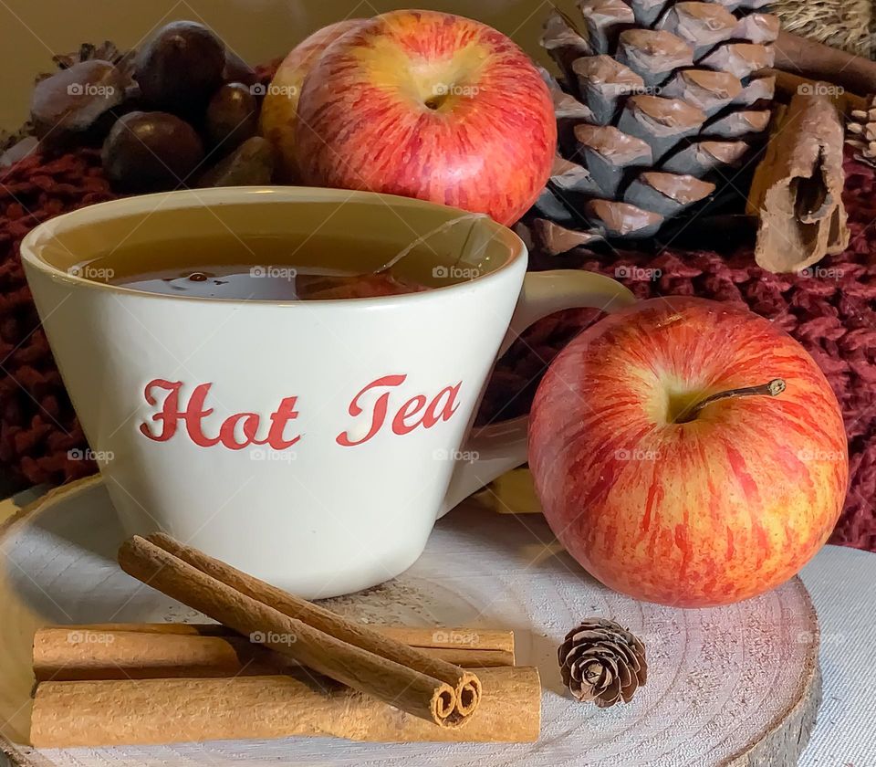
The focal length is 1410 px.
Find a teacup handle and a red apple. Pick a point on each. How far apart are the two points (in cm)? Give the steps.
Teacup handle: pixel (527, 311), depth ~ 32.3 cm
Red apple: pixel (688, 454), depth ~ 28.5 cm
Offset across the image ~ 4.3 cm
Depth offset = 32.3 - 28.5 = 3.8 cm
Distance = sqrt(offset across the image**2 + depth offset**2) = sqrt(4.3**2 + 3.8**2) = 5.7 cm
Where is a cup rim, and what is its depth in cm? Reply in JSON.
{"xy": [249, 199], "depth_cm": 32.5}
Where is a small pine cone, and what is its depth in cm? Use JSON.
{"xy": [602, 663], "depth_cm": 27.1}
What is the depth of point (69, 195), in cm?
37.5
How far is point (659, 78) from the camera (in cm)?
34.3
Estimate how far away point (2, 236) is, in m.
0.36
